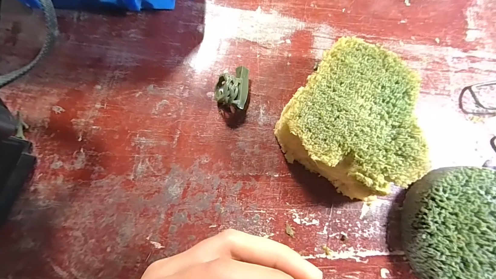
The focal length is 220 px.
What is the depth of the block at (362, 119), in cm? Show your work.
Endpoints: (306, 81), (429, 170)
Actual span ~ 12.0 cm
Span in pixels = sqrt((429 - 306)**2 + (170 - 81)**2) = 152 px
Distance from the camera = focal length * actual span / span in pixels = 220 * 12.0 / 152 = 17.4 cm
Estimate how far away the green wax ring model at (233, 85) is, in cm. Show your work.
Endpoints: (240, 66), (240, 109)
Actual span ~ 3.7 cm
Span in pixels = 109 - 66 = 43 px
Distance from the camera = focal length * actual span / span in pixels = 220 * 3.7 / 43 = 18.9 cm
